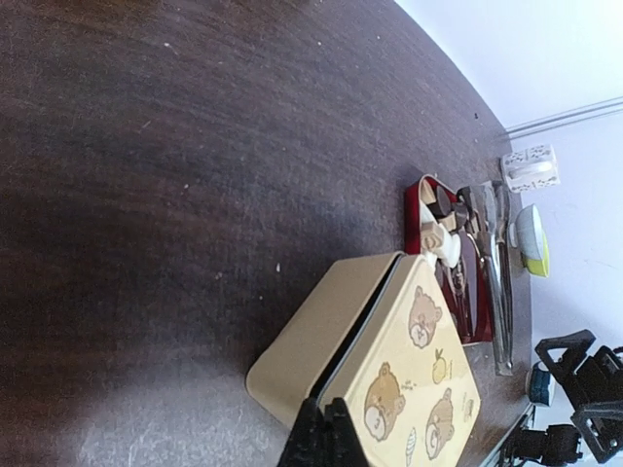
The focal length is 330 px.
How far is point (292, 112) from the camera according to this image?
0.218 meters

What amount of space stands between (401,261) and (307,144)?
0.344ft

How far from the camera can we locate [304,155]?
0.722 ft

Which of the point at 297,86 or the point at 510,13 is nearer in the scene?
the point at 297,86

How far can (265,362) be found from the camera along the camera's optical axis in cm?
16.7

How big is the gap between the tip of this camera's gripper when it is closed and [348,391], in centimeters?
3.8

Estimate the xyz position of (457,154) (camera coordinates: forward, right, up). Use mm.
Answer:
(427, 195, 127)

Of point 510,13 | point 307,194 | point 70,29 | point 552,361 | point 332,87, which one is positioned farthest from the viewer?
point 510,13

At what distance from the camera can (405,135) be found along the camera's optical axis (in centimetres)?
32.7

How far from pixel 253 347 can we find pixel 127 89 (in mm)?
157

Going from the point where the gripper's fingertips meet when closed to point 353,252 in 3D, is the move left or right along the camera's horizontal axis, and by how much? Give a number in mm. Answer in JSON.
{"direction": "right", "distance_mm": 24}

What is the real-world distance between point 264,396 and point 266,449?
0.045m

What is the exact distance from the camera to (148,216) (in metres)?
0.143

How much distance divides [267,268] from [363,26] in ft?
0.978

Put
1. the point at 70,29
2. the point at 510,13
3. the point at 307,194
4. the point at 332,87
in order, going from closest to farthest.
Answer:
the point at 70,29 < the point at 307,194 < the point at 332,87 < the point at 510,13

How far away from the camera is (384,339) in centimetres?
15.1

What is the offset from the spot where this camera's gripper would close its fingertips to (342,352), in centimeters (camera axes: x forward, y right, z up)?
(5.3, 0.9, 0.2)

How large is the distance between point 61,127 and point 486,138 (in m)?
0.654

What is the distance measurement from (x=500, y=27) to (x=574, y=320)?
0.675 m

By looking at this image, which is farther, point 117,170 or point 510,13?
point 510,13

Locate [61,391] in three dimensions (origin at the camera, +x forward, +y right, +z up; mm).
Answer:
(101, -111, -64)

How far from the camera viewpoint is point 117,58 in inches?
5.27

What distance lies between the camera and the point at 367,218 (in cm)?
25.9

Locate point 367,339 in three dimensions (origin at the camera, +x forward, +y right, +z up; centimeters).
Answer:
(14.9, 2.2, -4.5)

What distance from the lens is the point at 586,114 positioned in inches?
24.55

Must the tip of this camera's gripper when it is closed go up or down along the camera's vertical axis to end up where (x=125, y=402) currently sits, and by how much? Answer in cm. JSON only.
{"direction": "down", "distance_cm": 2.0}
